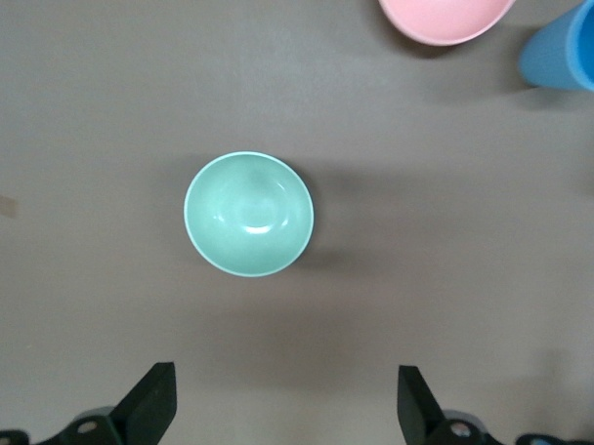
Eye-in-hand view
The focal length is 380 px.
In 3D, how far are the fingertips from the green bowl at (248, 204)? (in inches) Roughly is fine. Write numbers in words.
twelve inches
